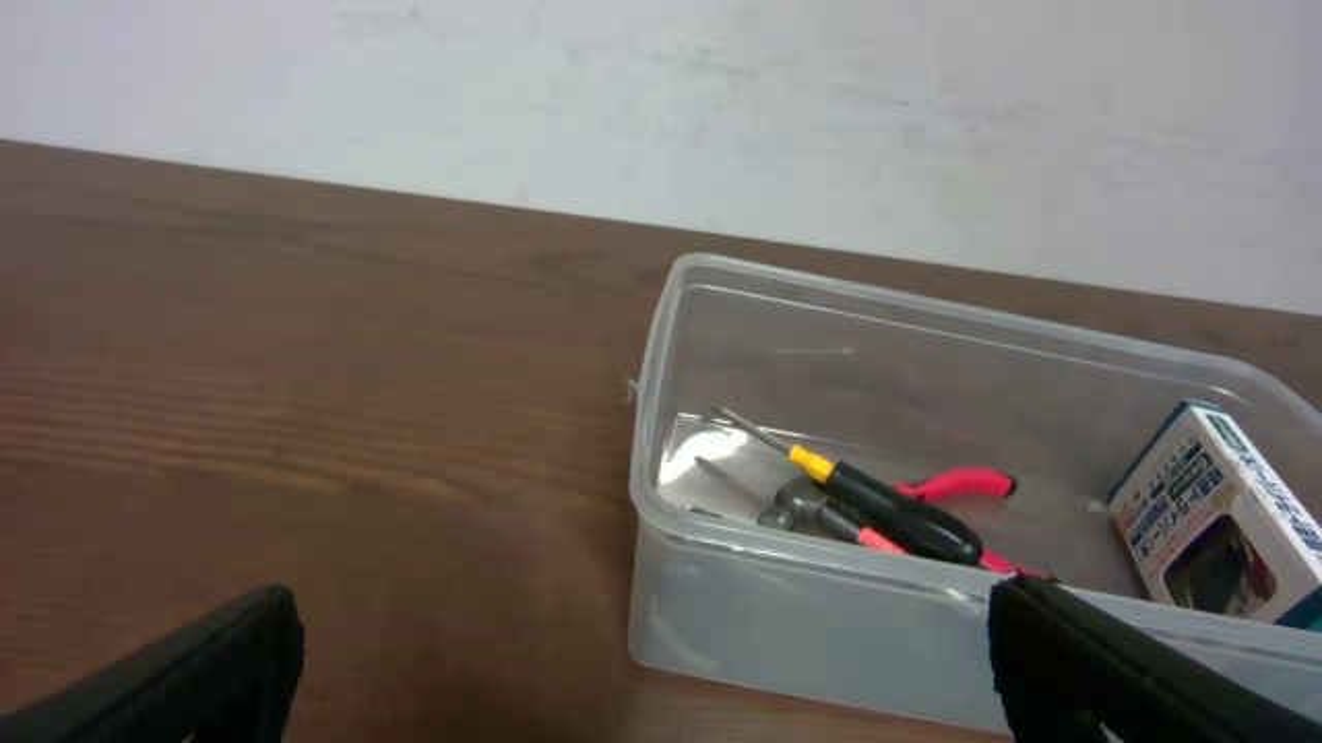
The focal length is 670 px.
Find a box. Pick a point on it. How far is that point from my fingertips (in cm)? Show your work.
Where the fingertips would meet: at (658, 610), depth ≈ 9.5 cm
Box: at (1213, 523), depth ≈ 29.9 cm
Ahead = object depth − fingertip depth = 29.9 − 9.5 = 20.4 cm
Right of the fingertips ≈ 24.9 cm
Down from the fingertips ≈ 3.4 cm
Straight-line distance = √(ahead² + right² + down²) = √(20.4² + 24.9² + 3.4²) = 32.4 cm
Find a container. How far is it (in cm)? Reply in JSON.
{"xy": [920, 384], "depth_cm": 37.2}
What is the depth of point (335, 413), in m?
0.348
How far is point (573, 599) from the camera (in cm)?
28.4
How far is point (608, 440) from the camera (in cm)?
36.7
